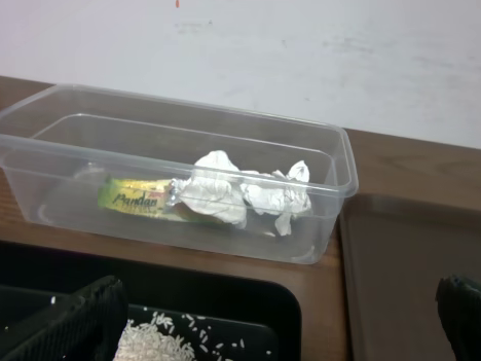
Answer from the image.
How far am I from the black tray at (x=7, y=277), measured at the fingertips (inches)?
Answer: 10.5 in.
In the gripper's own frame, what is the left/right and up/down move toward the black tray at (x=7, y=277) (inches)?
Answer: Left 8.3 in, then down 4.3 in.
